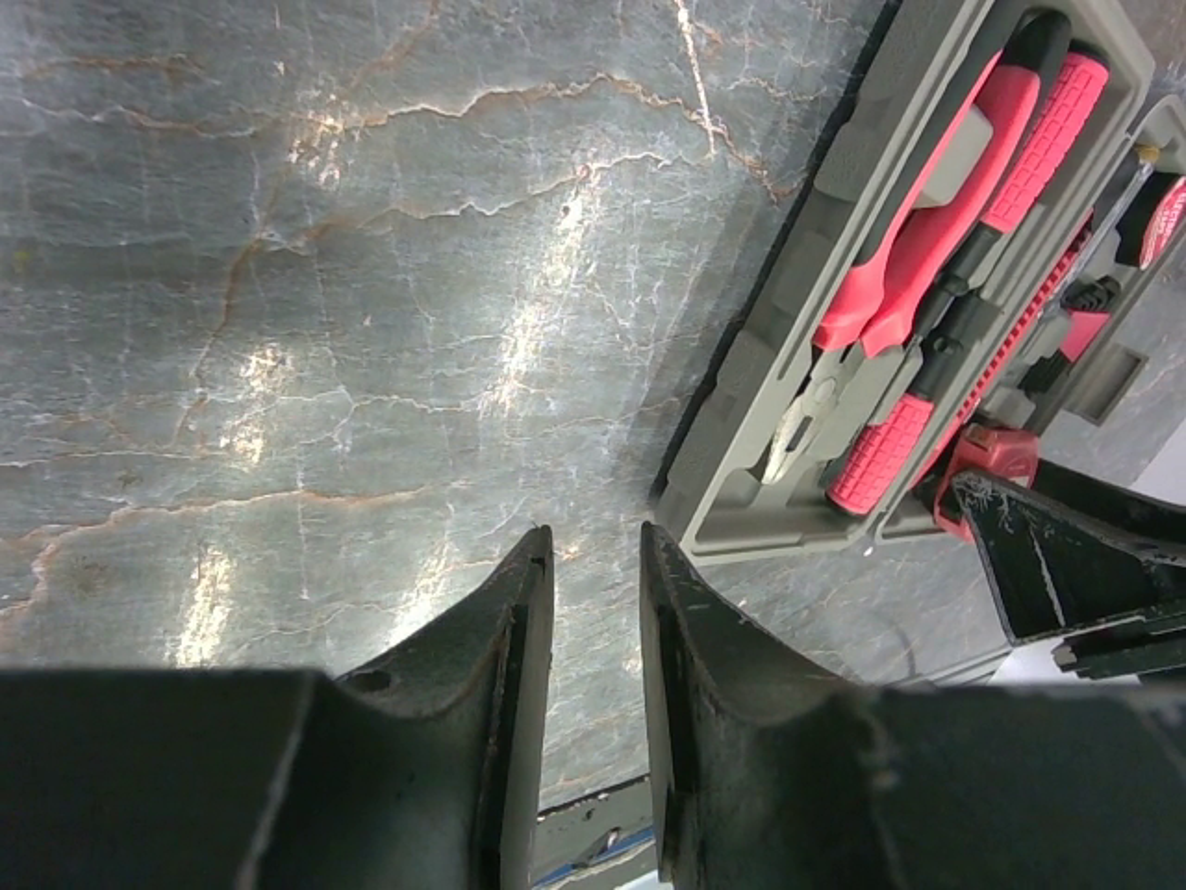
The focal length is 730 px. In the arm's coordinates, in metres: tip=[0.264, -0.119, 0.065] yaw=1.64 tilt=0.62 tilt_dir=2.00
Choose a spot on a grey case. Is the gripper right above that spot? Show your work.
Grey case: pixel (779, 371)
Going straight down, the gripper lands at: (470, 409)
Gap right in the image: about 0.087 m
Gap up in the image: about -0.006 m (measured in the arm's xy plane; from this camera angle, the point appears above the landing spot)
Image right, in the arm's axes = (cos(yaw), sin(yaw)) = (cos(1.64), sin(1.64)) = (-0.069, 0.998)
Image up, in the arm's axes = (-sin(yaw), cos(yaw)) = (-0.998, -0.069)
Move = gap right * image right + gap up * image up = 0.087 * (-0.069, 0.998) + (-0.006) * (-0.998, -0.069) = (0.000, 0.087) m
Goal = tip + move = (0.264, -0.119) + (0.000, 0.087) = (0.264, -0.032) m
Distance to move = sqrt(0.000^2 + 0.087^2) = 0.087 m
Lined up (within 0.02 m)? 0.087 >= 0.02, so no
